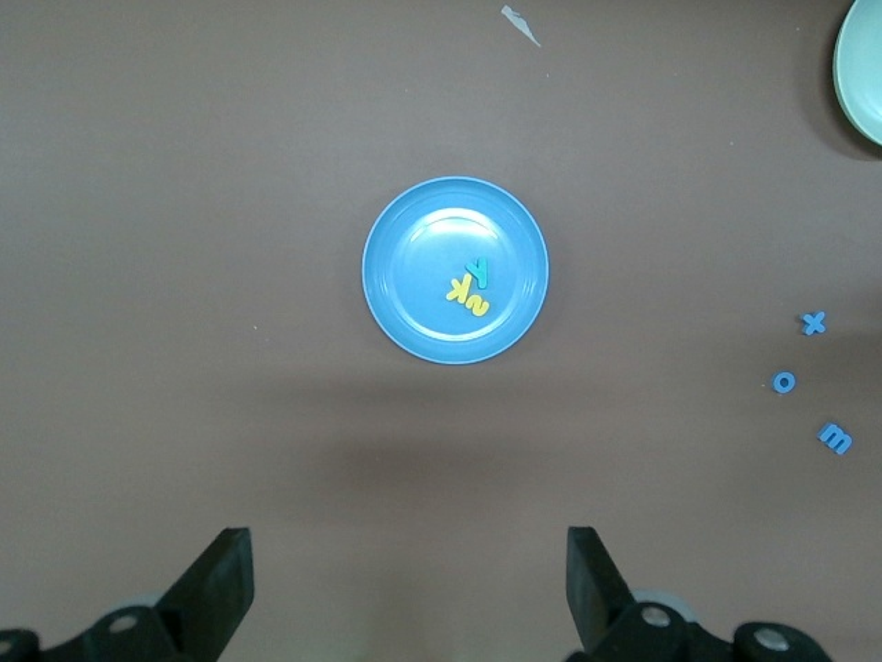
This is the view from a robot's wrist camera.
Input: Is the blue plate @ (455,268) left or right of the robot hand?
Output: right
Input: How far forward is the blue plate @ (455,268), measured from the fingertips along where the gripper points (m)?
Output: 0.428 meters
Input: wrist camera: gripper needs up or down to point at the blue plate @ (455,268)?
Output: up
